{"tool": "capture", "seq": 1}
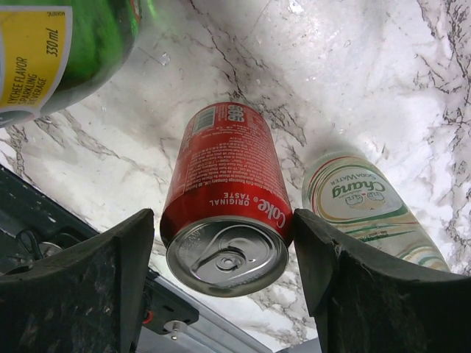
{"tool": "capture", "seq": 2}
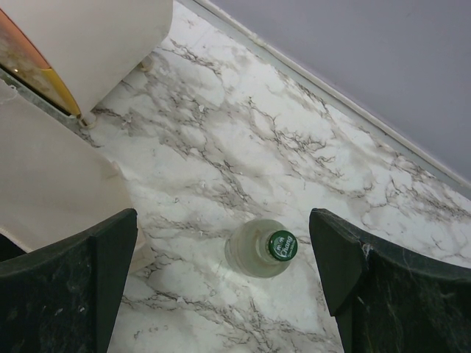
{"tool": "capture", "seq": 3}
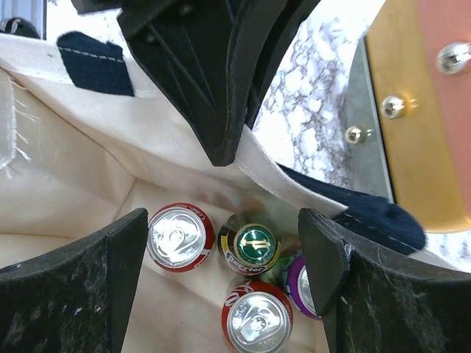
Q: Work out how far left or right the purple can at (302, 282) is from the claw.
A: 6.4 cm to the right
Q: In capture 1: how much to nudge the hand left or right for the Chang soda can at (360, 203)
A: 8.2 cm to the right
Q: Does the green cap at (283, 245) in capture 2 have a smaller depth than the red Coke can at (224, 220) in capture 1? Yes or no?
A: no
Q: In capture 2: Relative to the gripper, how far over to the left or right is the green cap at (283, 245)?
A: 4.8 cm to the right
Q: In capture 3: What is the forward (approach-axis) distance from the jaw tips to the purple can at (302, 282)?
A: around 0.9 cm
